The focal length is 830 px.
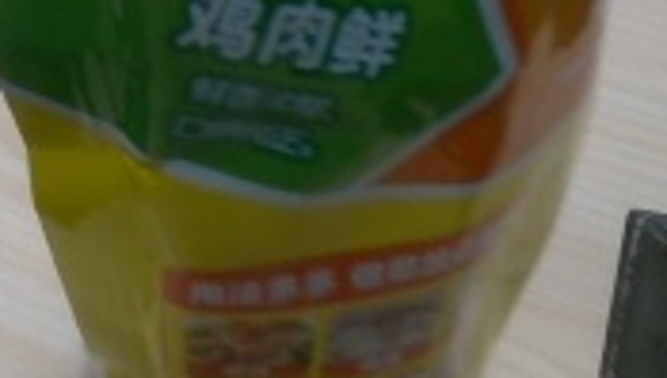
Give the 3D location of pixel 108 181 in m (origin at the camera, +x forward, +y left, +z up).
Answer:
(0.084, 0.023, 0.001)

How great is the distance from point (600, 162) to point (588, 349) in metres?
0.082

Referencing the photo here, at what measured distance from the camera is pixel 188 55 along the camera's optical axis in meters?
0.068

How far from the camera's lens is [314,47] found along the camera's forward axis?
69 mm

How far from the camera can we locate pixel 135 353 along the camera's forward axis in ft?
0.368

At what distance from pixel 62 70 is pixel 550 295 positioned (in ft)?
0.562

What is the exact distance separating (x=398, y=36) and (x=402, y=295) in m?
0.034

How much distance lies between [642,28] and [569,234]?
0.144 meters

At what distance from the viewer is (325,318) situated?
92 millimetres

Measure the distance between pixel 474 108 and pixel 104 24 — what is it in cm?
3.4

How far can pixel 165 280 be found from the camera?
0.088 metres

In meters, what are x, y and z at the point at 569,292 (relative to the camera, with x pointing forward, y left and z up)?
(0.226, -0.060, -0.027)

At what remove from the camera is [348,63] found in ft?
0.230

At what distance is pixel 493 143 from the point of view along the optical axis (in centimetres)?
8.1

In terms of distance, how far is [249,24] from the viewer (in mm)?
66

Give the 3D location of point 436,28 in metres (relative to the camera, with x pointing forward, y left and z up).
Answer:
(0.070, -0.008, 0.013)

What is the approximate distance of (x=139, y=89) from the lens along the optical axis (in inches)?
2.84
